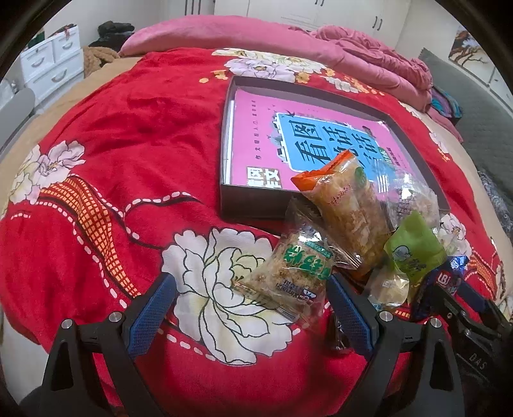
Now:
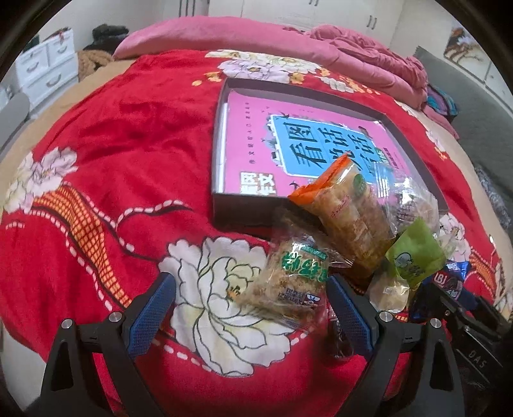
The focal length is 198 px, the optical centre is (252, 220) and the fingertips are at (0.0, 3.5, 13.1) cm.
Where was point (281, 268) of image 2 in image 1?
[283, 260]
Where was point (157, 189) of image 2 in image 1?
[165, 181]
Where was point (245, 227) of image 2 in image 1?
[251, 220]
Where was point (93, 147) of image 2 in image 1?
[101, 140]
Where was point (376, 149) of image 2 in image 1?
[379, 149]
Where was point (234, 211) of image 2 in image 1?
[241, 203]
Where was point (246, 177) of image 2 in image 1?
[253, 172]
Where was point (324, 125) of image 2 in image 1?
[329, 124]
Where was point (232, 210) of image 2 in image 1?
[239, 203]
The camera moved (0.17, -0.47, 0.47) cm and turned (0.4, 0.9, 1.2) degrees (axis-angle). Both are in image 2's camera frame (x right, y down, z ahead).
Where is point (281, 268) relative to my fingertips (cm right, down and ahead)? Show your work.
In image 1: (283, 260)
Lens distortion: small
Corrected for the turn = (283, 260) rotated by (-0.4, -0.9, -1.2) degrees = (281, 261)
Parallax in y = 261 − 268 = -7 px, too small to triangulate
Depth by eye ≈ 10.7 cm
Right of the camera = (x − centre x) × depth / focal length = (281 − 252) × 10.7 / 198 = 1.6 cm
Down from the camera = (y − centre y) × depth / focal length = (268 − 220) × 10.7 / 198 = 2.6 cm
From the fingertips = (right, down, depth) − fingertips = (1.6, 2.6, 10.7) − (0.0, 3.5, 13.1) = (1.6, -0.9, -2.4) cm
Would closing now pinch that exact spot? maybe
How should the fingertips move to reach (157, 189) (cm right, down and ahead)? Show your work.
In image 1: (165, 181)
Lens distortion: small
Corrected for the turn = (165, 181) rotated by (-0.4, -0.9, -1.2) degrees = (161, 184)
Parallax in y = 184 − 189 = -5 px, too small to triangulate
Depth by eye ≈ 13.8 cm
Right of the camera ≈ -7.3 cm
Down from the camera ≈ -2.3 cm
From the fingertips = (right, down, depth) − fingertips = (-7.3, -2.3, 13.8) − (0.0, 3.5, 13.1) = (-7.3, -5.8, 0.7) cm
Would closing now pinch that exact spot? no
